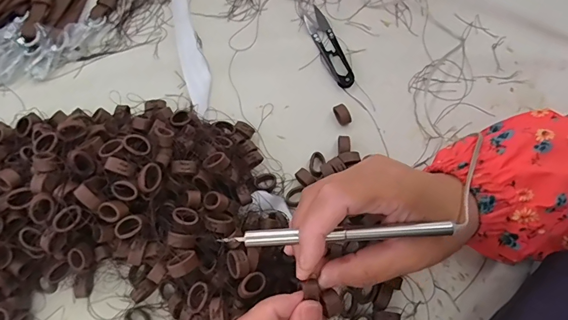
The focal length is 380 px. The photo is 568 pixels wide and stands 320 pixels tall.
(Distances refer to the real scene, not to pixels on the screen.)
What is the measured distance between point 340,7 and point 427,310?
31.2 cm

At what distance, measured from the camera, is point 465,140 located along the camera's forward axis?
1.010 ft

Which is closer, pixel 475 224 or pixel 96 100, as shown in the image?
pixel 475 224

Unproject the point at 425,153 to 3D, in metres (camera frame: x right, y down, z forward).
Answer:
(0.131, -0.006, 0.357)

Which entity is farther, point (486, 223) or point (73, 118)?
point (73, 118)

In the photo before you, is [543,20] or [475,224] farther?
[543,20]

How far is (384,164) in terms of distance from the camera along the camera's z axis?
23.3 cm

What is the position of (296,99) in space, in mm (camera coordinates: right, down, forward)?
(12, -60, 382)

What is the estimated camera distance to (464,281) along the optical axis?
314mm

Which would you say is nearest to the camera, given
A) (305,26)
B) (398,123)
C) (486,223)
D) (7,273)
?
(486,223)

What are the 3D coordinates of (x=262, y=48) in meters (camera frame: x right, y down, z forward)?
(-0.022, -0.116, 0.401)

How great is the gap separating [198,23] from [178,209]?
0.724 ft

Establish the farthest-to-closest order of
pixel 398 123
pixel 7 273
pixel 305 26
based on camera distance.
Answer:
1. pixel 305 26
2. pixel 398 123
3. pixel 7 273

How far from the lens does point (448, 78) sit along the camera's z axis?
0.387 m

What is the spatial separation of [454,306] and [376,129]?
16.5 cm

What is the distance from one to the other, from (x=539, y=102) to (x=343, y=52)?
199 mm

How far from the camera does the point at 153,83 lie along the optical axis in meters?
0.384

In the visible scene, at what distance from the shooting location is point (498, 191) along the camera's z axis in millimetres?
255

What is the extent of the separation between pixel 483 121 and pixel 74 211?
361 mm

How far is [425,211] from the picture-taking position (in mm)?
230

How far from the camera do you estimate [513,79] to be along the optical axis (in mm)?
385

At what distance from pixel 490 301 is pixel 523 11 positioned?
30.3cm

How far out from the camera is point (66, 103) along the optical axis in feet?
1.225
